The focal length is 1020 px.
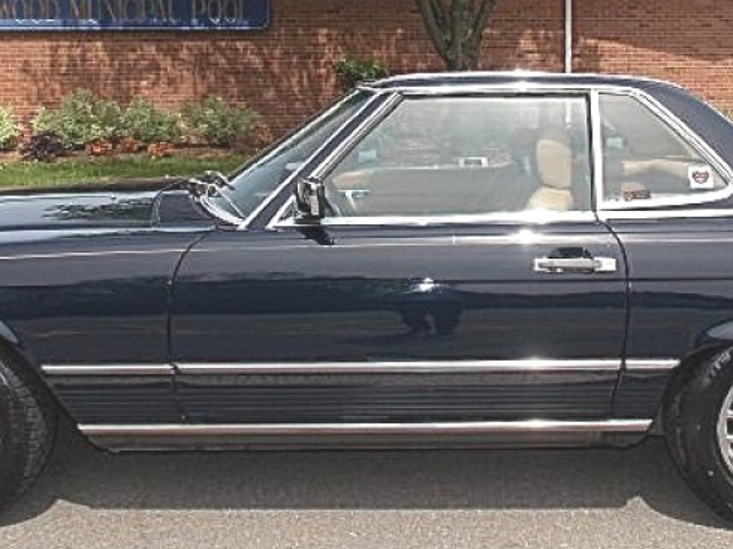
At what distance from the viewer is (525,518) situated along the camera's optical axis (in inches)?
140

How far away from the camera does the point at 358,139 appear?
352 cm

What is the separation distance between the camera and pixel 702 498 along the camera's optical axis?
137 inches

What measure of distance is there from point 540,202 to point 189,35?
13499 millimetres

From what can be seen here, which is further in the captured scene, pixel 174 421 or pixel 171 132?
pixel 171 132

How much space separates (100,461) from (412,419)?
55.1 inches

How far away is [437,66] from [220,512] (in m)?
13.6

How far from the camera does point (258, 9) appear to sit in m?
16.0

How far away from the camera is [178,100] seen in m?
16.2

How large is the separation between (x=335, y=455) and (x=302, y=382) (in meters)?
0.86

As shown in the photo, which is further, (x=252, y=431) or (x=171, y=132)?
(x=171, y=132)

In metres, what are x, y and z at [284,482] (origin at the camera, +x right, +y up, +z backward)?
(-0.30, -0.76, -3.89)

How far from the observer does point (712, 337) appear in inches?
130

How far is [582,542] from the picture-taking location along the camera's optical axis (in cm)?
338

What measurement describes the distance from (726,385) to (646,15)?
14.4 metres

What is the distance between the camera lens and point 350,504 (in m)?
3.70

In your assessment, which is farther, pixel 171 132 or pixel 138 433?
pixel 171 132

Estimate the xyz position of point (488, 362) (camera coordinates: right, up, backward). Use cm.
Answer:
(40, -28, -334)

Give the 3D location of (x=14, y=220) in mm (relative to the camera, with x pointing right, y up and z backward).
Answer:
(-1266, 199, -3724)

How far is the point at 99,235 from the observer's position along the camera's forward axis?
349 cm

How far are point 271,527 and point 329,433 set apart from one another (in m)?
0.38
